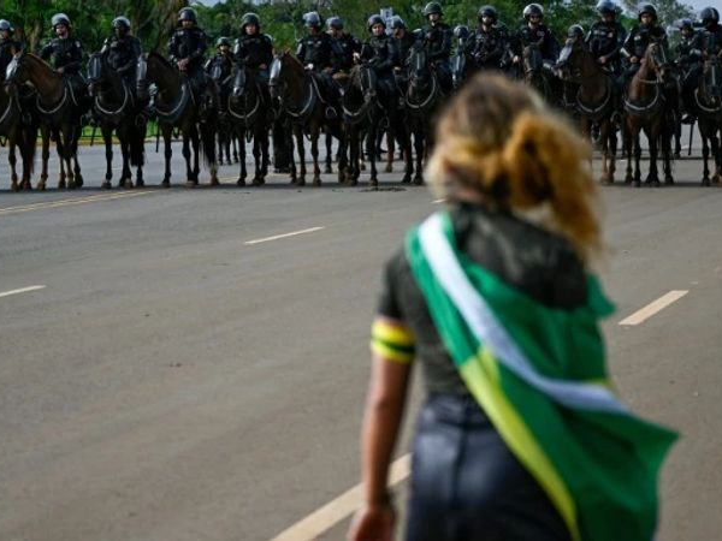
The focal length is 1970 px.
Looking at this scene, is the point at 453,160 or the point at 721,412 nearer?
the point at 453,160

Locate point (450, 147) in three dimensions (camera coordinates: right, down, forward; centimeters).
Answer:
(19, -26, 420)

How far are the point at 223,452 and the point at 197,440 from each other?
327 millimetres

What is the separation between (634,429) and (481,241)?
1.79 feet

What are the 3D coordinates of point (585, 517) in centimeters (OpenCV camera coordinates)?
(49, 54, 427)

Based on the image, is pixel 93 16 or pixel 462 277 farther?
pixel 93 16

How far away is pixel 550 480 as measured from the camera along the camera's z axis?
4.22 m

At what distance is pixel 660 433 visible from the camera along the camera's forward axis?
445 centimetres

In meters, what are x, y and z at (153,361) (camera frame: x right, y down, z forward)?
(-1.24, 0.54, 11.76)

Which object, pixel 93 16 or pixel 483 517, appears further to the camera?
pixel 93 16

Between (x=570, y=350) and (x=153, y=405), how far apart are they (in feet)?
20.2

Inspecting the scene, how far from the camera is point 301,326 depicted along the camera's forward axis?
13283 mm

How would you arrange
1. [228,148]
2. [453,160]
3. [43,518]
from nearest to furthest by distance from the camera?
[453,160] < [43,518] < [228,148]

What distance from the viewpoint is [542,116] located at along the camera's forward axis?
13.8 feet

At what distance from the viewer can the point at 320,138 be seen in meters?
55.6

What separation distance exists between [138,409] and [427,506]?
5.98 metres

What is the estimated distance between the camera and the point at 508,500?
13.8 ft

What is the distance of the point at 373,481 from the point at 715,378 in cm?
683

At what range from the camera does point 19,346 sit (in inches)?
494

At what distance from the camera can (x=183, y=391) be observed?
10.7 m

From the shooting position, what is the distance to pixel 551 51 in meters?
31.9

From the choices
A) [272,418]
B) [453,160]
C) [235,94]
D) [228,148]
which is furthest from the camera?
[228,148]

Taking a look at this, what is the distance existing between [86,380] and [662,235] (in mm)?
10039
